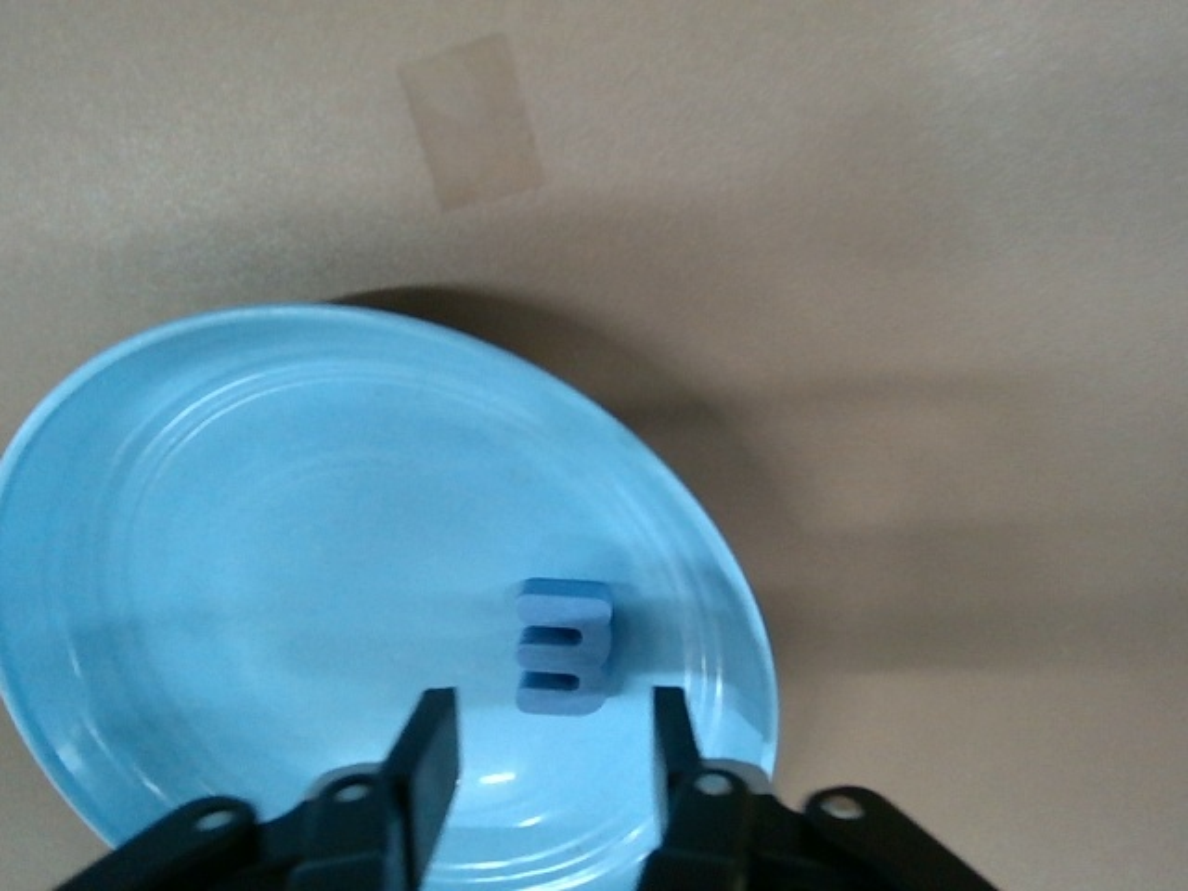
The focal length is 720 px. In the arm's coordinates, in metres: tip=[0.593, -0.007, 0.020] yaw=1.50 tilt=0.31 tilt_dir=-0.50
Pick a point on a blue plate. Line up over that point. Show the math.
Blue plate: at (279, 539)
Where the gripper would land: (569, 670)
Error right in the image ≈ -0.075 m
Error up in the image ≈ 0.032 m
Image right, in the arm's axes = (cos(yaw), sin(yaw)) = (cos(1.50), sin(1.50)) = (0.071, 0.997)
Image up, in the arm's axes = (-sin(yaw), cos(yaw)) = (-0.997, 0.071)
Move = error right · image right + error up · image up = -0.075 · (0.071, 0.997) + 0.032 · (-0.997, 0.071) = (-0.037, -0.073) m
Goal = tip + move = (0.593, -0.007) + (-0.037, -0.073) = (0.556, -0.080) m
Length of the move = √((-0.037)² + (-0.073)²) = 0.082 m
Lined up before the move (within 0.02 m)? 0.082 ≥ 0.02, so no
